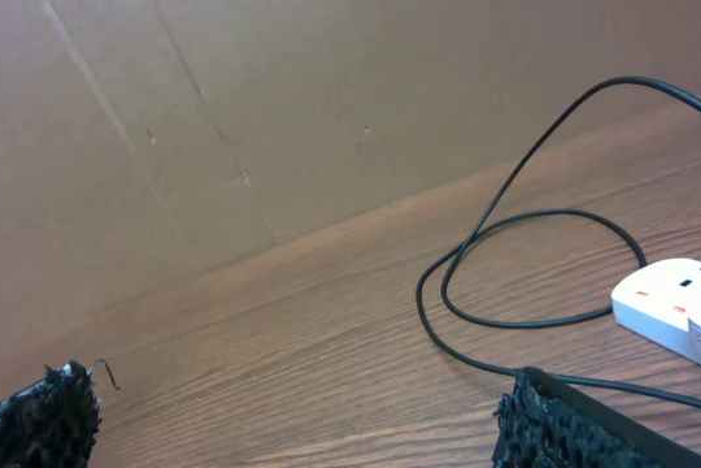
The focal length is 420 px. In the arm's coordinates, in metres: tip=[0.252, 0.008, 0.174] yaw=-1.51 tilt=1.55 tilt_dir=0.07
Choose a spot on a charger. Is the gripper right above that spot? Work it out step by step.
Charger: pixel (669, 298)
Spot straight below the gripper: below the picture
Offset right in the picture ≈ 0.178 m
Offset up in the picture ≈ 0.151 m
Picture right, in the arm's axes = (cos(yaw), sin(yaw)) = (cos(-1.51), sin(-1.51)) = (0.061, -0.998)
Picture up, in the arm's axes = (-sin(yaw), cos(yaw)) = (0.998, 0.061)
Move = offset right × picture right + offset up × picture up = 0.178 × (0.061, -0.998) + 0.151 × (0.998, 0.061) = (0.162, -0.168) m
Target = tip + move = (0.252, 0.008) + (0.162, -0.168) = (0.414, -0.160) m
Length of the move = √(0.162² + (-0.168)²) = 0.233 m
Lined up (within 0.02 m)? 0.233 ≥ 0.02, so no
